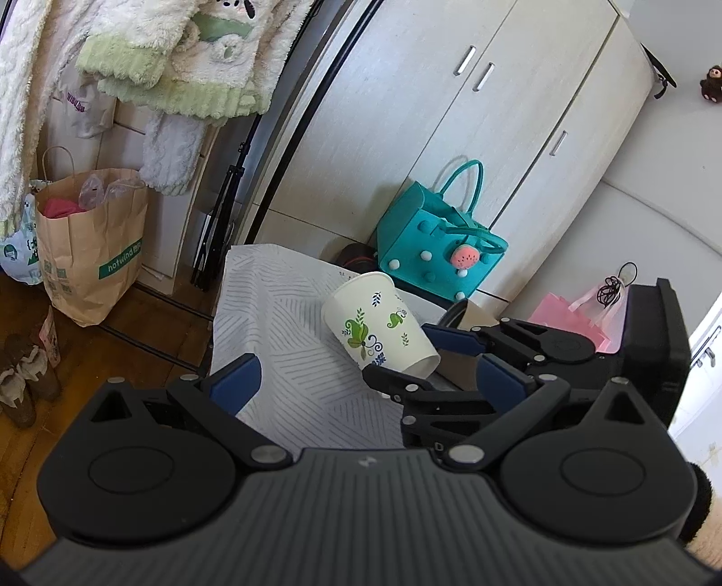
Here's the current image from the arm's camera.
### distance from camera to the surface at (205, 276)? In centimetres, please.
Approx. 115.3 cm.

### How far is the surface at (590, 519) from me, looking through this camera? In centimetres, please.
Approx. 3.5 cm.

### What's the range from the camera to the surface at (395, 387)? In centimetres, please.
Approx. 20.1 cm.

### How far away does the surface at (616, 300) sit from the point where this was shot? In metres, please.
Approx. 0.838 m.

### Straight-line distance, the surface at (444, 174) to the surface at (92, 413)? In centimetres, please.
Approx. 94.5 cm.

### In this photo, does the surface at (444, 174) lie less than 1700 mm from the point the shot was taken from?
Yes.

